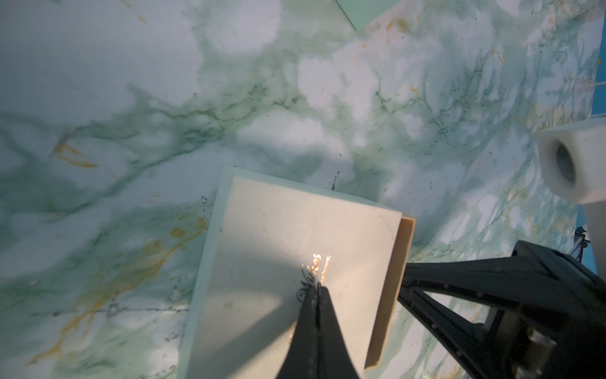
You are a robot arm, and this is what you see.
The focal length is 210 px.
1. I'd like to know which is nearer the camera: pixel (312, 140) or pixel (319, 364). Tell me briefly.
Pixel (319, 364), by the look of it.
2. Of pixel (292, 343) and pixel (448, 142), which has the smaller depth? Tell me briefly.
Pixel (292, 343) is closer.
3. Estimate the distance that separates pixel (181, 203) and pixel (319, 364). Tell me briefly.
8.2 cm or so.
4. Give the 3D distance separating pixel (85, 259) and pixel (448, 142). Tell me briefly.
roughly 24.4 cm
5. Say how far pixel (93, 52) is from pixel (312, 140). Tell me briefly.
Around 9.7 cm, point to point.
